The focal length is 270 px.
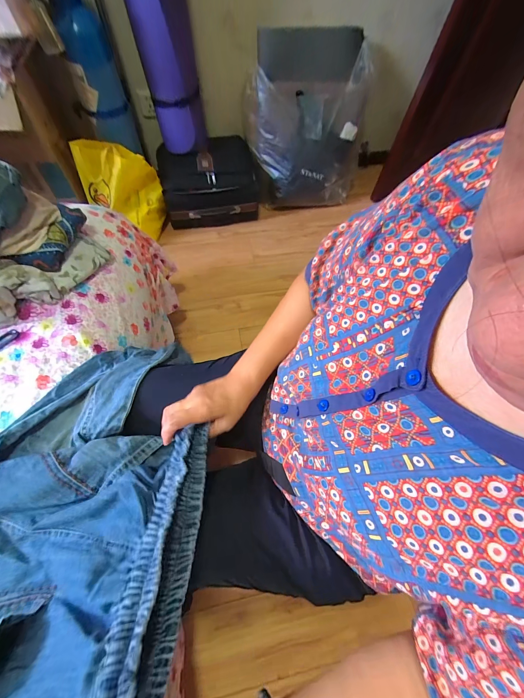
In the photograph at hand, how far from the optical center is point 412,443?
21.6 centimetres

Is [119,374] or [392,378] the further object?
[119,374]

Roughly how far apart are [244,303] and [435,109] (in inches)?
41.99

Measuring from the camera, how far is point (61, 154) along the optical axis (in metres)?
1.073

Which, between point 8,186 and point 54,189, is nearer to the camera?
point 8,186

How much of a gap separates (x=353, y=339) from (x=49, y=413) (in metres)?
0.474

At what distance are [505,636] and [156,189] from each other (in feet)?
5.074

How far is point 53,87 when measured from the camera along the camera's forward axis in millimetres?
1001

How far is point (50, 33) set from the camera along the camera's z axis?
2.726ft

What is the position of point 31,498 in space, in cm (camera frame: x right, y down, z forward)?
(-31.3, 20.3, 36.3)

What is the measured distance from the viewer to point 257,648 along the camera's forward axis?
0.684 metres

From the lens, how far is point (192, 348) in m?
1.048

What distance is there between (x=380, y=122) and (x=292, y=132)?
0.486 m

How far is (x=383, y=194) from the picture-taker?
139.0 cm

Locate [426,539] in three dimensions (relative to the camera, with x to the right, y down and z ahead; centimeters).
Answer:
(12.2, 14.1, 20.4)

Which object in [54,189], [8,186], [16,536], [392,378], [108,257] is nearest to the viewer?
[392,378]

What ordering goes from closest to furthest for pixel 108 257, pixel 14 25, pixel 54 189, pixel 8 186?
pixel 8 186 < pixel 108 257 < pixel 14 25 < pixel 54 189

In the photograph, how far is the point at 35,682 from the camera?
25.7 cm

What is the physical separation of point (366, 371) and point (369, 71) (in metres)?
1.418

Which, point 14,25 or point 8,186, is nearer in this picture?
point 8,186

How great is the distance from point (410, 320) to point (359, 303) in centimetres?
5.6

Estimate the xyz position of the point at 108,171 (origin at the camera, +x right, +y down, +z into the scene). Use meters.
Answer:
(-0.661, -0.767, 1.167)

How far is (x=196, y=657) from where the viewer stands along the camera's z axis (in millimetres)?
654
